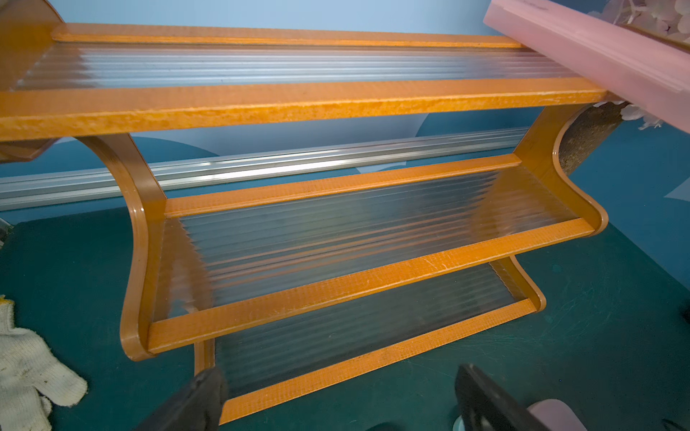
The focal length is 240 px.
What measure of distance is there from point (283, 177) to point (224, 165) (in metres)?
0.096

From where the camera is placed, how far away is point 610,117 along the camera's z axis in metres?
0.351

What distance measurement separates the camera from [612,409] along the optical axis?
0.321 meters

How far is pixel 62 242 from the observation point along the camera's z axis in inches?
14.61

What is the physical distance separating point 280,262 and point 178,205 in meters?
0.118

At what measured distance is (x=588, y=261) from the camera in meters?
0.463

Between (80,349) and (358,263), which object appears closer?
(358,263)

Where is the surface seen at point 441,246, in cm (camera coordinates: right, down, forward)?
(10.6, 1.3, 25.3)

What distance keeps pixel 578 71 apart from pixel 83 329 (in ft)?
1.887

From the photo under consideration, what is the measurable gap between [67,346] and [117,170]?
273mm

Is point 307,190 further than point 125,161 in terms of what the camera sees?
Yes

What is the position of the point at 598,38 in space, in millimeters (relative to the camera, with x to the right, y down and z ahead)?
(190, -134, 178)

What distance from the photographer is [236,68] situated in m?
0.139

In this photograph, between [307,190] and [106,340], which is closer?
[307,190]

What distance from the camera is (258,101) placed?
11.2 centimetres

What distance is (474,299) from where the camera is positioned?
1.240 feet

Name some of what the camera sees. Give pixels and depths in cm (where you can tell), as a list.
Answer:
- white glove (26, 366)
- orange wooden shelf (299, 104): 11.6 cm

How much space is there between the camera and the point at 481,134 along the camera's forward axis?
0.507 meters
